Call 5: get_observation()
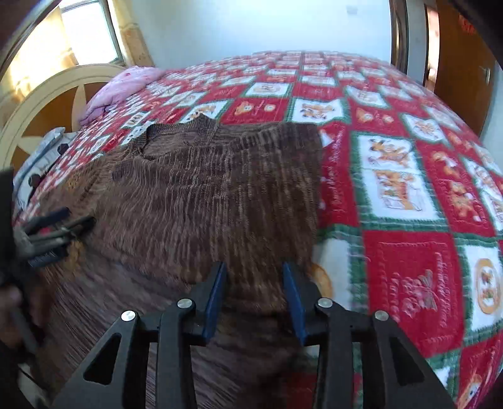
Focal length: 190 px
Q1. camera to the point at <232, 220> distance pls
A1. About 13.7cm

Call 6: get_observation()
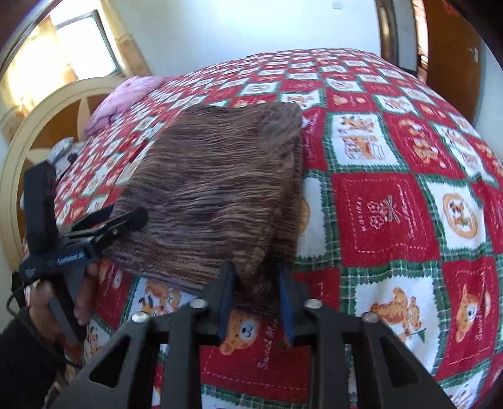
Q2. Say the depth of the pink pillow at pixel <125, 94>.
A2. About 86.9cm

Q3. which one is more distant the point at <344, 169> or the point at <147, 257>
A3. The point at <344, 169>

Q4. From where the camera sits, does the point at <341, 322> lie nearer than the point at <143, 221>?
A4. Yes

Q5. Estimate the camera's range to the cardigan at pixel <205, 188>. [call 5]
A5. About 16.1cm

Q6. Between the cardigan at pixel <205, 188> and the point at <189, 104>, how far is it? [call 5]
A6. About 28.8cm

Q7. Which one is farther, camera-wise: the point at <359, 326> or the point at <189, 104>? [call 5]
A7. The point at <189, 104>

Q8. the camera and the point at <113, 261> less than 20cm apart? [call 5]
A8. Yes

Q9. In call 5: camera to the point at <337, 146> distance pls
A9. About 18.3cm

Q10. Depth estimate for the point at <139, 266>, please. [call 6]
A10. About 14.0cm

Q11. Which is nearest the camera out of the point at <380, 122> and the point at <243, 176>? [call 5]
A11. The point at <243, 176>

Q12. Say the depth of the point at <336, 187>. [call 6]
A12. About 16.0cm

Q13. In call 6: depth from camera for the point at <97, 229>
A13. About 12.3cm

